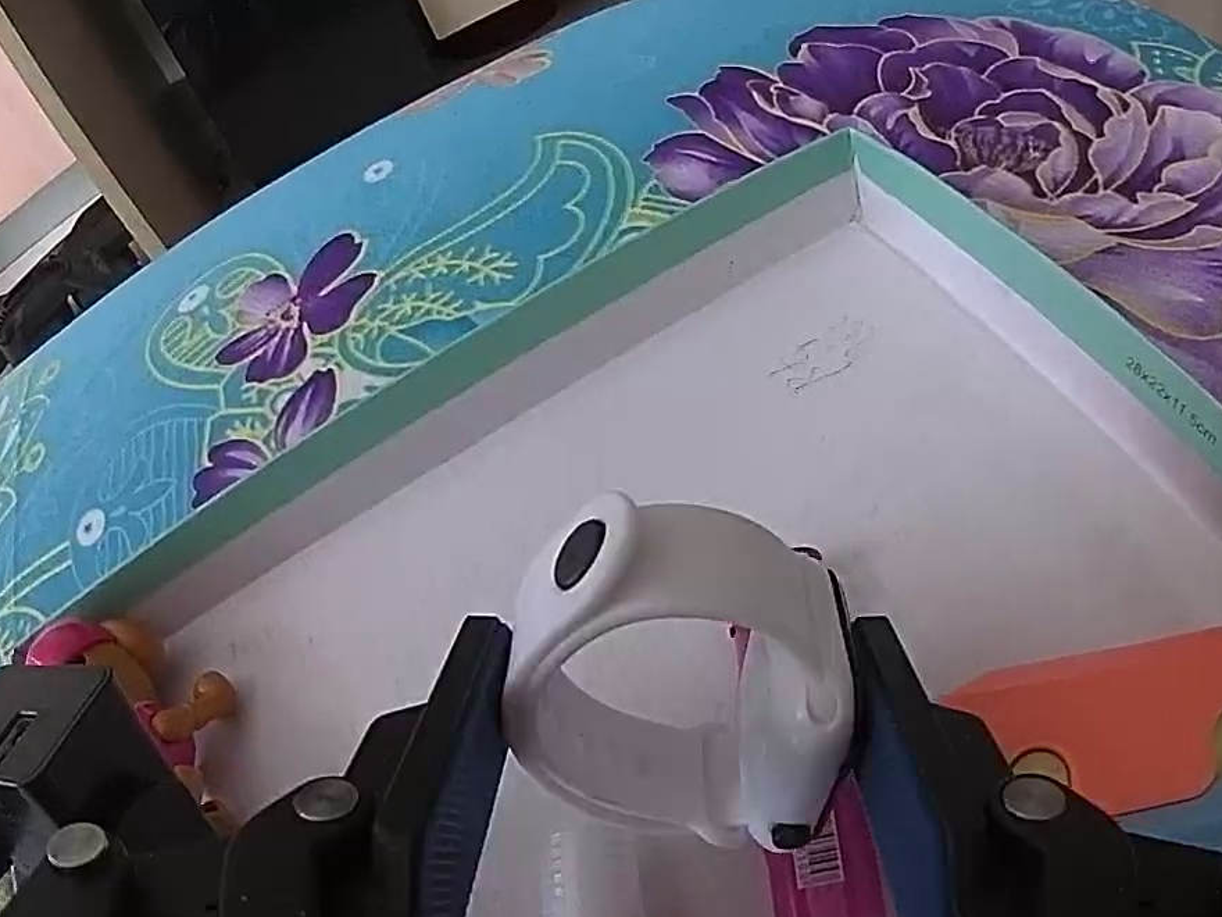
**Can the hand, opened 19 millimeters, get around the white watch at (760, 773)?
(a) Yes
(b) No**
(b) No

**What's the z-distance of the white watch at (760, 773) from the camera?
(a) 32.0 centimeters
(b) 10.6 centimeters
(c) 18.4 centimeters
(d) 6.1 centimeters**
(b) 10.6 centimeters

